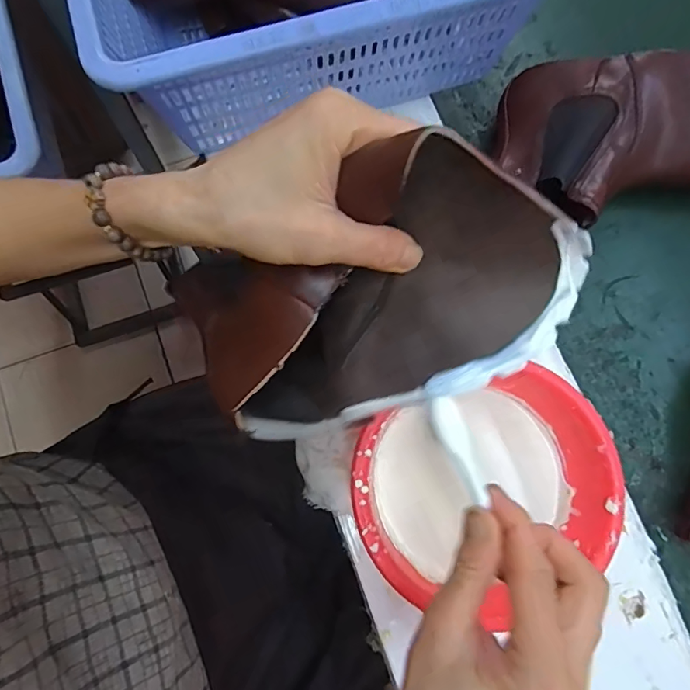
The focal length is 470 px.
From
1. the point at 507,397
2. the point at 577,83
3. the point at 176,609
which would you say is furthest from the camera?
the point at 577,83

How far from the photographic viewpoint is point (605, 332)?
47.8 cm

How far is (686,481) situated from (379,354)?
38.2 cm

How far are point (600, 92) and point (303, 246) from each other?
0.394 meters

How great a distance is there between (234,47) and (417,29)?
146mm

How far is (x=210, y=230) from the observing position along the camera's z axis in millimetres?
223

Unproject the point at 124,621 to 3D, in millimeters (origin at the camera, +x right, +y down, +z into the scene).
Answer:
(-115, 144, 241)

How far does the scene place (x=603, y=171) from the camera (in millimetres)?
444

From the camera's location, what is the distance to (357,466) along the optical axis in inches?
13.46

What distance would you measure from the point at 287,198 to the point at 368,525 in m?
0.232

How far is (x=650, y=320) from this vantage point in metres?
0.486

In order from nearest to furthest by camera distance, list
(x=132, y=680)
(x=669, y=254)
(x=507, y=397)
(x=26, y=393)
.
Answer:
1. (x=132, y=680)
2. (x=507, y=397)
3. (x=669, y=254)
4. (x=26, y=393)

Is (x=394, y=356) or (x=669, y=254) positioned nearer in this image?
(x=394, y=356)

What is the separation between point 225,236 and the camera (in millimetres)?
221

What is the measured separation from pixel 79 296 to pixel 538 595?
1.204m

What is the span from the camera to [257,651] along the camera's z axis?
1.299ft

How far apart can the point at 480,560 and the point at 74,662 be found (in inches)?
7.66

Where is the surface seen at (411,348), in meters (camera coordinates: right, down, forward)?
(0.035, 0.002, 0.252)

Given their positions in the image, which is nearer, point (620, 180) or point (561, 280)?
point (561, 280)

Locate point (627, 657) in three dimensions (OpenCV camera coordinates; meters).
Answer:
(0.231, 0.256, 0.384)

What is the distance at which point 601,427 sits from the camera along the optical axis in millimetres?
351

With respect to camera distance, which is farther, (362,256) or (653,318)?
(653,318)

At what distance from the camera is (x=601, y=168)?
17.45 inches
